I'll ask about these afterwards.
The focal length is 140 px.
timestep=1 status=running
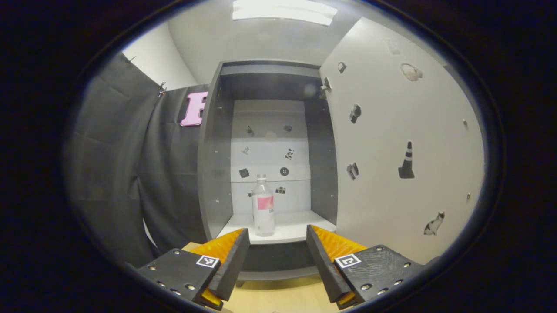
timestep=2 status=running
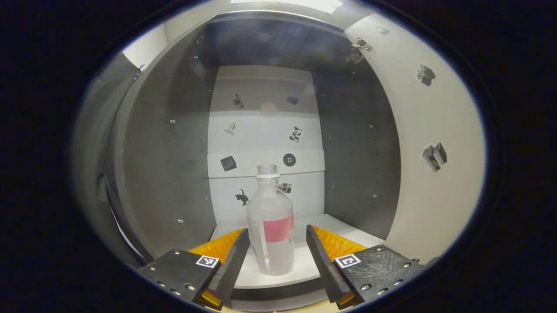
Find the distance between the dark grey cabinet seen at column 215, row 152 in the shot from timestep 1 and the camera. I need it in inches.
~16.1 in

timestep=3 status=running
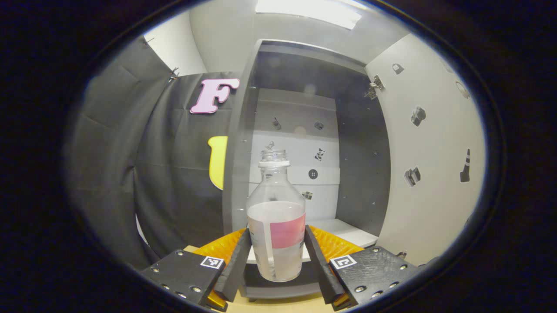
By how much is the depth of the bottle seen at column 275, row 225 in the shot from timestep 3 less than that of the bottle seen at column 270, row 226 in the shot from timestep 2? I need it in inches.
1.7 in

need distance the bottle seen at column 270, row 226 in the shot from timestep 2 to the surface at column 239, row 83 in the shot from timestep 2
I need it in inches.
~20.0 in

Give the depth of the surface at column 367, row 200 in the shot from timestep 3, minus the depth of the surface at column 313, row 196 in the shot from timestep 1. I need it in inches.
-9.3 in

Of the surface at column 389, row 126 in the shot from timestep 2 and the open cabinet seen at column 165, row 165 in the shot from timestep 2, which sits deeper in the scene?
the surface at column 389, row 126 in the shot from timestep 2

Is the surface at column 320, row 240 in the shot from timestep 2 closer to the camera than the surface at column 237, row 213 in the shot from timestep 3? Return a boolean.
true

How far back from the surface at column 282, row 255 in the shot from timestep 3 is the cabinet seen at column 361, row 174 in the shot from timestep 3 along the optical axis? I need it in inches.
~11.9 in

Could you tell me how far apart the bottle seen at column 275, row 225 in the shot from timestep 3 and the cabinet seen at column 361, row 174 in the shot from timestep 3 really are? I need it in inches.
~16.4 in

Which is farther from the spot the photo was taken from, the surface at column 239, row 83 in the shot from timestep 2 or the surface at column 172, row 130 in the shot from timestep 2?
the surface at column 239, row 83 in the shot from timestep 2

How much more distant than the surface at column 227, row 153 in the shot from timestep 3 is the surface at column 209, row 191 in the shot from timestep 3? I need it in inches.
~16.7 in

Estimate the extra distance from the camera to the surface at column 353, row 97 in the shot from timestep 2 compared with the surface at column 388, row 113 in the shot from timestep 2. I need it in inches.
~3.6 in

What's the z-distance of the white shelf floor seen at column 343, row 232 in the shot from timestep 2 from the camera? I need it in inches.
~11.0 in

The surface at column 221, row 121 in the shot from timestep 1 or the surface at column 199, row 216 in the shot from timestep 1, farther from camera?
the surface at column 199, row 216 in the shot from timestep 1

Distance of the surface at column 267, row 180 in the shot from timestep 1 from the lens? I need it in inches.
~24.7 in

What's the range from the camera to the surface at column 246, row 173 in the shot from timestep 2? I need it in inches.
~15.7 in

